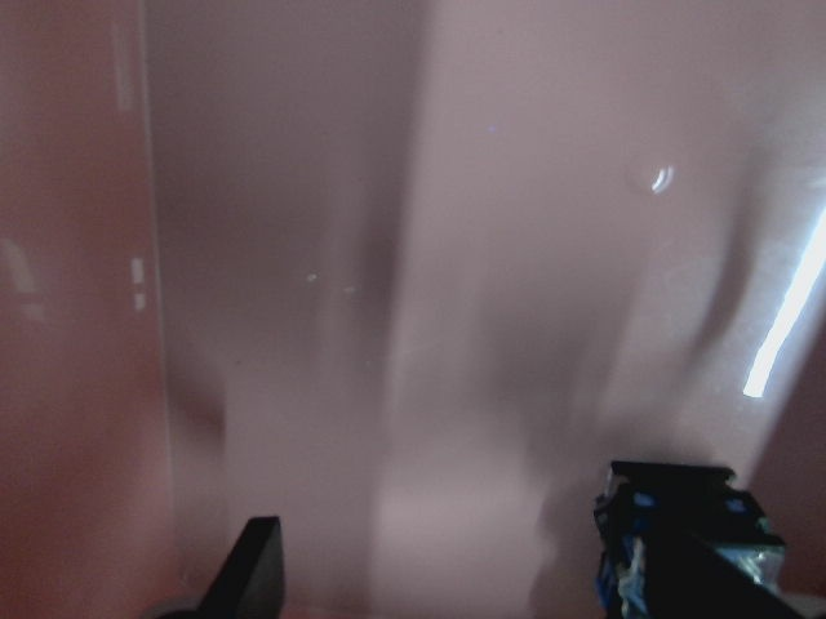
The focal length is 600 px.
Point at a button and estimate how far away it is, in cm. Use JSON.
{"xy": [692, 537], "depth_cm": 12.7}
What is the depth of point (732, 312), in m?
0.141
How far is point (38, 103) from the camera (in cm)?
10.2
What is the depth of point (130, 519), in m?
0.156
